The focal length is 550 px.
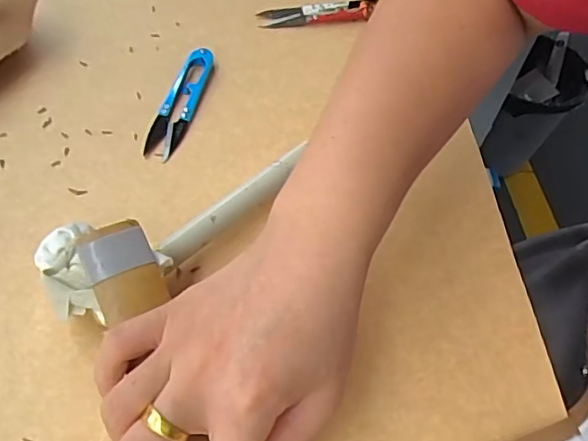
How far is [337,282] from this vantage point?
22.7 centimetres

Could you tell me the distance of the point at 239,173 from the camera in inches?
13.82

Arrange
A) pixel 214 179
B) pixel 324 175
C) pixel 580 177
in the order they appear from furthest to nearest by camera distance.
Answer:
1. pixel 580 177
2. pixel 214 179
3. pixel 324 175

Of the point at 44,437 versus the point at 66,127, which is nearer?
the point at 44,437

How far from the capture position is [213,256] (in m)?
0.316

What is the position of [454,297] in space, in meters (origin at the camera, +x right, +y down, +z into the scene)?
(0.090, 0.043, 0.309)

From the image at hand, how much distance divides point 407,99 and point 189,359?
0.151 m

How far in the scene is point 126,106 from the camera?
1.231 ft

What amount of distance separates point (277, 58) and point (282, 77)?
21 mm

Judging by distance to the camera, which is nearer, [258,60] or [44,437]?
[44,437]

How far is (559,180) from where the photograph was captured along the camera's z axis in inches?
70.09

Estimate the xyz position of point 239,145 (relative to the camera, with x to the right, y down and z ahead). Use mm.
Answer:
(-36, -49, 360)

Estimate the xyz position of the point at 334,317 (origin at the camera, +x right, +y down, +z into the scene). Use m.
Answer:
(0.016, 0.039, 0.224)

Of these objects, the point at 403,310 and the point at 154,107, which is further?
the point at 154,107

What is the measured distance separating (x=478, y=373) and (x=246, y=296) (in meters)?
0.136

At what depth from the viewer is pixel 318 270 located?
228 millimetres

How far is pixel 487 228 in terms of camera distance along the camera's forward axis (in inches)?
13.27

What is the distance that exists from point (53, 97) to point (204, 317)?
226 millimetres

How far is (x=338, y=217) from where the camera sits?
0.775 ft

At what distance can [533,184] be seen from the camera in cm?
135.2

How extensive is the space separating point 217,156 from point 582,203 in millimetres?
1778

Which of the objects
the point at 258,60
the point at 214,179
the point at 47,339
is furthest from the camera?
the point at 258,60

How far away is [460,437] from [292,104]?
0.238 metres
